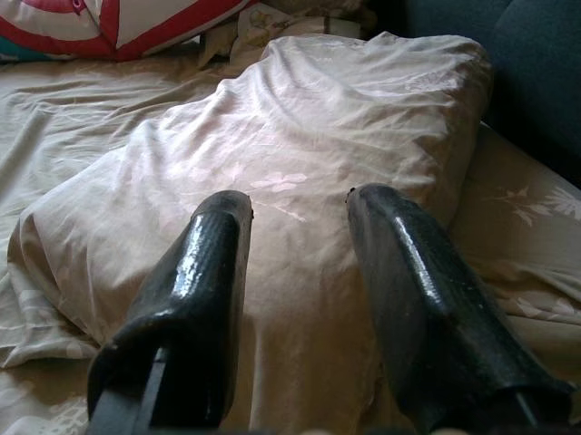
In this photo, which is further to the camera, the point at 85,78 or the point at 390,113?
the point at 85,78

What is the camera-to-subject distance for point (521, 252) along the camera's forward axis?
0.37 meters

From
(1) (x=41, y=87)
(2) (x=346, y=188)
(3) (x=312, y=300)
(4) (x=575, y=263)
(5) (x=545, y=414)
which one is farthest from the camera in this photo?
(1) (x=41, y=87)

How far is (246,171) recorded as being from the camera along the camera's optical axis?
1.067 feet

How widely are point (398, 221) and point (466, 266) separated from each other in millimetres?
15

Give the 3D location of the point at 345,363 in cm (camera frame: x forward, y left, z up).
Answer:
(21.3, -3.3, -8.7)

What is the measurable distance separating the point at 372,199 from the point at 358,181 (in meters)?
0.20

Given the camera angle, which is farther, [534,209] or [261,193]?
[534,209]

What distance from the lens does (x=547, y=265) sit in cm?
35.9

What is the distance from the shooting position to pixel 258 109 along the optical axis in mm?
438

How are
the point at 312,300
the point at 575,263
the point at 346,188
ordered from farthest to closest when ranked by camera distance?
the point at 575,263
the point at 346,188
the point at 312,300

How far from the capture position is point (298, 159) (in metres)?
0.32

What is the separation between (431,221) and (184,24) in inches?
33.82

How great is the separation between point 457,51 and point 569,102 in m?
0.16

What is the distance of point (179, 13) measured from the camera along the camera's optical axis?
759 millimetres

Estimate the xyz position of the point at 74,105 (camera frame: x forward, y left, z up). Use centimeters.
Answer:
(73.0, 43.5, 22.5)

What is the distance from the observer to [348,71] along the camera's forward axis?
0.51 m

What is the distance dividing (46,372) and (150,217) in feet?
0.54

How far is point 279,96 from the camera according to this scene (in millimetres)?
466

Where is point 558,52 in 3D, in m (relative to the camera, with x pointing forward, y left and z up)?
(0.467, -0.348, 0.214)

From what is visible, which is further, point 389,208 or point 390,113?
point 390,113

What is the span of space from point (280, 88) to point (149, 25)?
0.49 meters

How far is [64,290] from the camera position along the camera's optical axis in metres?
0.31
